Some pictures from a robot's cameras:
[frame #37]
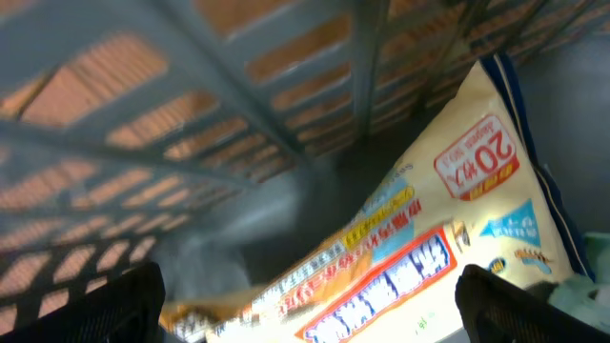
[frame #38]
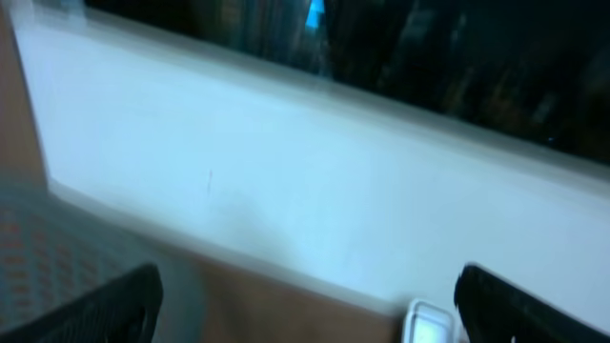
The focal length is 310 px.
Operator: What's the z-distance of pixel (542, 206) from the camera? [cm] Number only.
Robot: 45.1
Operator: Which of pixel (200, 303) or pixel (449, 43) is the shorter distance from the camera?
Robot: pixel (449, 43)
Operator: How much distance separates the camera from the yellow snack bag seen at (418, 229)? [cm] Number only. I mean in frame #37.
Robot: 13.8
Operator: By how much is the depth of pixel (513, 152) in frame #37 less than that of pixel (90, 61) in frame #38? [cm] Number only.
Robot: 36.0
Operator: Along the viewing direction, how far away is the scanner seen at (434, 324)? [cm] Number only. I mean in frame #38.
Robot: 50.6
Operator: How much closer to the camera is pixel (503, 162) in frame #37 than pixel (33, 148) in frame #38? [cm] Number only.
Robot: 43.1
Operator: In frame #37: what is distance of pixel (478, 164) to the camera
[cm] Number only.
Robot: 13.2
